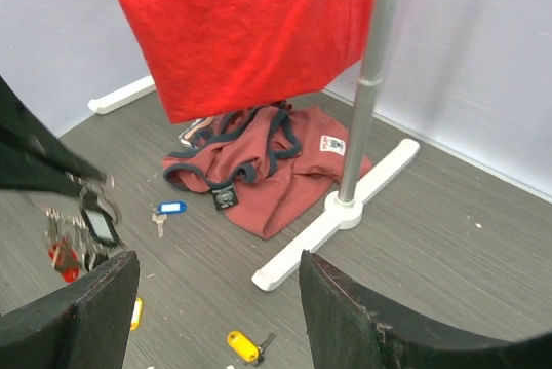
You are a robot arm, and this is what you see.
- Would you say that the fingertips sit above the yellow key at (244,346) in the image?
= yes
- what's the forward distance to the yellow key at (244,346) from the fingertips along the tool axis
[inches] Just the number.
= 4.8
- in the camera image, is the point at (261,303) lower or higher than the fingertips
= lower
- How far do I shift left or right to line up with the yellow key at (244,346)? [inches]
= right by 1.2
